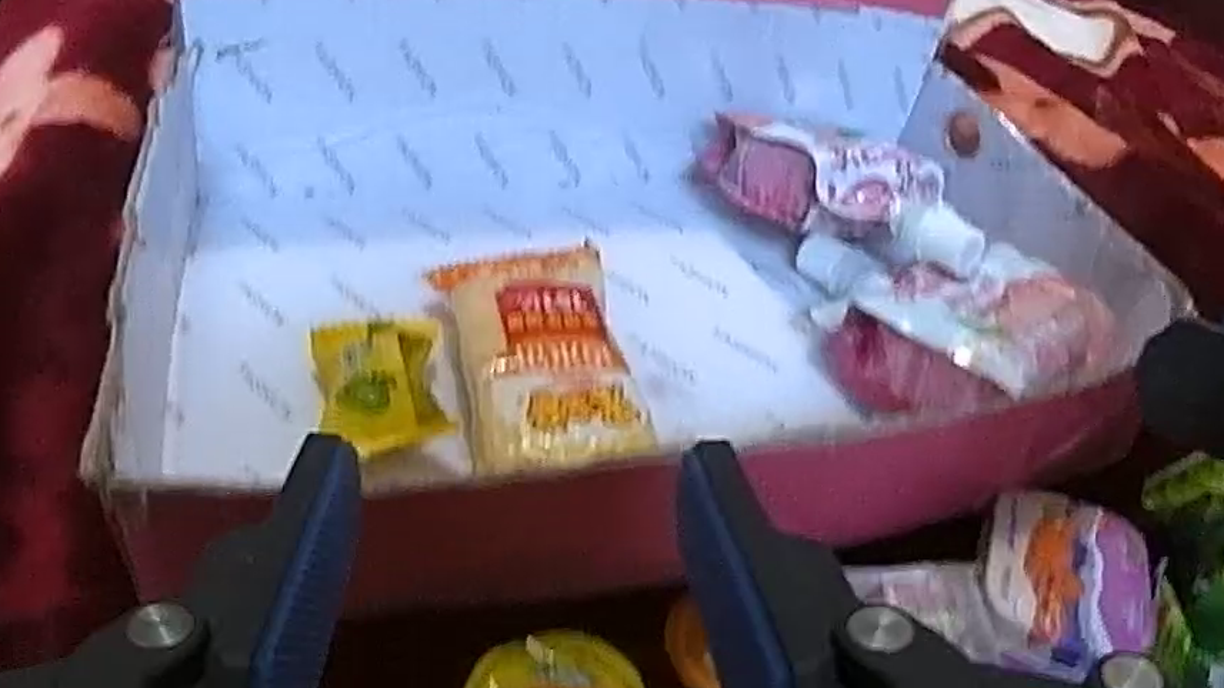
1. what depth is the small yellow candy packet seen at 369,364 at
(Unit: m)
0.201 m.
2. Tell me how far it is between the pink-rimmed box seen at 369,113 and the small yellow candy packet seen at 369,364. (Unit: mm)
106 mm.
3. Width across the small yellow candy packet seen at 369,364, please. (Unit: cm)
2.5 cm.
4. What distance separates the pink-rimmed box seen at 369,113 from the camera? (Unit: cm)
28.0 cm.
